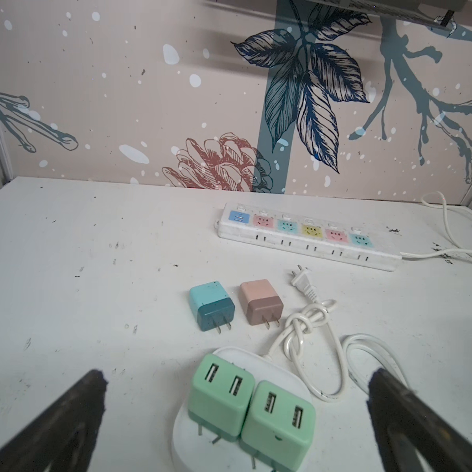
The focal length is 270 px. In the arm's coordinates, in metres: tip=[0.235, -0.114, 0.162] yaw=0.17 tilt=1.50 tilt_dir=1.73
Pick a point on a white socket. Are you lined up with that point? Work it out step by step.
White socket: pixel (180, 441)
Going straight down, the gripper lands: below the image
Error right in the image ~ -0.019 m
Error up in the image ~ 0.037 m
Image right, in the arm's axes = (cos(yaw), sin(yaw)) = (cos(0.17), sin(0.17)) = (0.986, 0.169)
Image up, in the arm's axes = (-sin(yaw), cos(yaw)) = (-0.169, 0.986)
Move = error right * image right + error up * image up = -0.019 * (0.986, 0.169) + 0.037 * (-0.169, 0.986) = (-0.025, 0.033) m
New position = tip + move = (0.235, -0.114) + (-0.025, 0.033) = (0.210, -0.081) m
Length of the move = sqrt((-0.025)**2 + 0.033**2) = 0.041 m
Lined up (within 0.02 m)? 0.041 >= 0.02, so no
